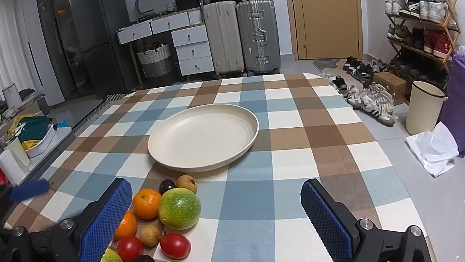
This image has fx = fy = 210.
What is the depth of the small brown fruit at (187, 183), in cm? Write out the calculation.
Real size ≈ 2.9 cm
Opposite edges: (177, 179), (196, 186)
Size in pixels = √((196 − 177)² + (186 − 179)²) = 20 px
Distance = focal length × real size ÷ size in pixels = 210 × 2.9 ÷ 20 = 30.4 cm
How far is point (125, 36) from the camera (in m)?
2.15
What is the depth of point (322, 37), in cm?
229.1
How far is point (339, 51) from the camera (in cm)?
234.3
